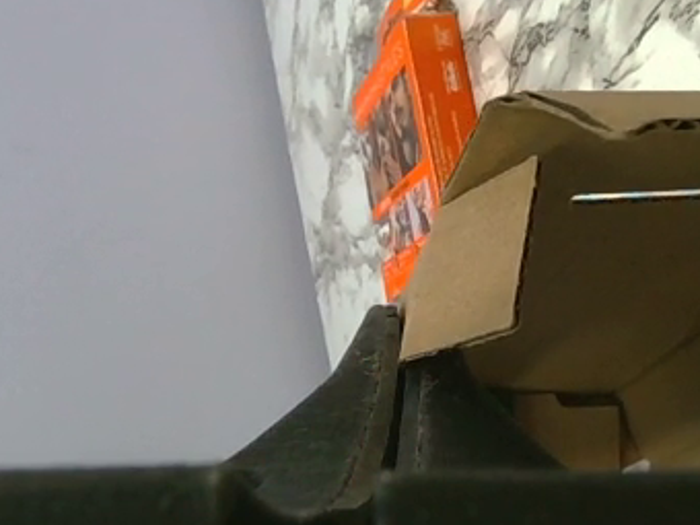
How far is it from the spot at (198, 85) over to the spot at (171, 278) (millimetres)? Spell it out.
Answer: One hundred ninety-six millimetres.
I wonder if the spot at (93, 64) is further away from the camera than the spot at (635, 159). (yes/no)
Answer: Yes.
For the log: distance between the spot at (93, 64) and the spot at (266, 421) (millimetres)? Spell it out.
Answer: Three hundred seventy-two millimetres.
